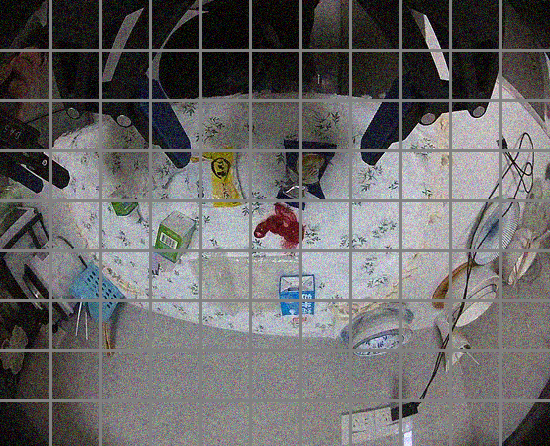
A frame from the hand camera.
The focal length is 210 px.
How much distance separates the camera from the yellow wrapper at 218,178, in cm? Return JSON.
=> {"value_cm": 29.6}
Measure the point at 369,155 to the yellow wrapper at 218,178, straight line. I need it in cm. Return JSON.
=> {"value_cm": 24.0}
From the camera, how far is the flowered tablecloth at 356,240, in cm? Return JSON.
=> {"value_cm": 34.1}
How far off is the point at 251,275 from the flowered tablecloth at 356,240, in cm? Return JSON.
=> {"value_cm": 20.7}
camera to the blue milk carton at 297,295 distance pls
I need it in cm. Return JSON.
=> {"value_cm": 35.6}
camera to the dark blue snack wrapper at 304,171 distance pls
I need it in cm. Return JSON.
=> {"value_cm": 27.2}
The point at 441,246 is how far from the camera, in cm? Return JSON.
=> {"value_cm": 33.5}
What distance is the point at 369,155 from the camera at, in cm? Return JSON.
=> {"value_cm": 9.7}
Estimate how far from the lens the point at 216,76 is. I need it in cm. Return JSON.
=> {"value_cm": 58.1}
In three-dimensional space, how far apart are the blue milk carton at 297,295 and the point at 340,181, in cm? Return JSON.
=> {"value_cm": 20.7}
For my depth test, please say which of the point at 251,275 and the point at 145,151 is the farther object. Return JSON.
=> {"value": "point at 251,275"}
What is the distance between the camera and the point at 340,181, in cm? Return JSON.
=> {"value_cm": 28.9}
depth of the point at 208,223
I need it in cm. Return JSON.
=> {"value_cm": 34.7}
